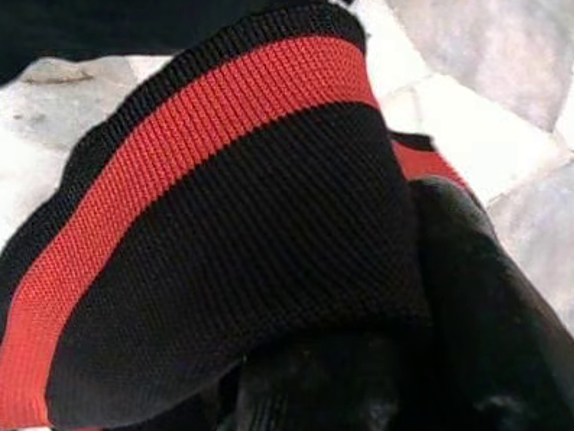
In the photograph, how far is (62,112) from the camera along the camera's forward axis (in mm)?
712

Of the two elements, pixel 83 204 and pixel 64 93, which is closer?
pixel 83 204

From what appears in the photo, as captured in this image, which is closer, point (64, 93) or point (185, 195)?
point (185, 195)

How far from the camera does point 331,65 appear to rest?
67 mm

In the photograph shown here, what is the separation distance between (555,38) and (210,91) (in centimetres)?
78.5

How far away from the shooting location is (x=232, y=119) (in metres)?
0.07

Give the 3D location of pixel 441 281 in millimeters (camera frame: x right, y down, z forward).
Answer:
(17, 7, 64)

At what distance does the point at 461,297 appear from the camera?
0.200 feet

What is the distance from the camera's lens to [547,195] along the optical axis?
71.2 centimetres

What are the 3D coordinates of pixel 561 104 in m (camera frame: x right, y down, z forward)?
(0.342, -0.137, 0.726)

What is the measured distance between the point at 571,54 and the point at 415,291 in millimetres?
788

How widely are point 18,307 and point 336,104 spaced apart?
60 mm

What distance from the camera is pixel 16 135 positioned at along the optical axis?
2.324ft

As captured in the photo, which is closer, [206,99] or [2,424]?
[206,99]

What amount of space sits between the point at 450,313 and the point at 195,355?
0.092 ft

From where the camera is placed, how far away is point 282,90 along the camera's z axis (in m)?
0.07

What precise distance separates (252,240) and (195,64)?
0.072ft

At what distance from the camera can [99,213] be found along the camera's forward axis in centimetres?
7.7

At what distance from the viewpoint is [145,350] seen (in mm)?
75

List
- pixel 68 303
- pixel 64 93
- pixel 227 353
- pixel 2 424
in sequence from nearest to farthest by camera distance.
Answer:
pixel 227 353, pixel 68 303, pixel 2 424, pixel 64 93

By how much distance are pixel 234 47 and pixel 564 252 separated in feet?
2.38

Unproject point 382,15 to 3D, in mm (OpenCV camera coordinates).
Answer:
(121, -253, 738)

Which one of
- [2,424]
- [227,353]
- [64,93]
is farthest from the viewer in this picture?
[64,93]
